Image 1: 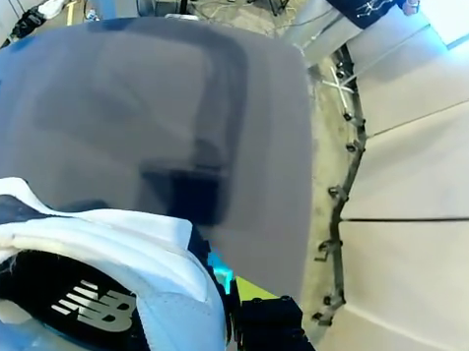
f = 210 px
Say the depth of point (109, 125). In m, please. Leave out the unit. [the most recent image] 0.391
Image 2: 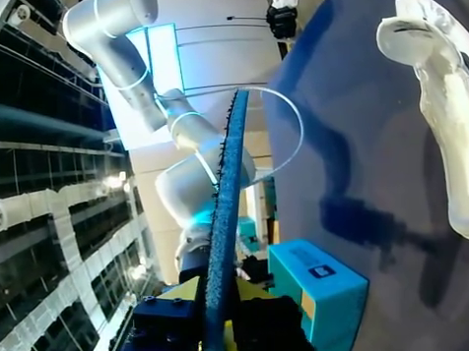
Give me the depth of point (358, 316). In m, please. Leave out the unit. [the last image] 0.333
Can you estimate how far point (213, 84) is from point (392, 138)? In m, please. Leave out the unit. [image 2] 2.045
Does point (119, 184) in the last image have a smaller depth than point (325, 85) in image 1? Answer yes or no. no
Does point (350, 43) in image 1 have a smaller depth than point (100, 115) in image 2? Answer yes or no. yes
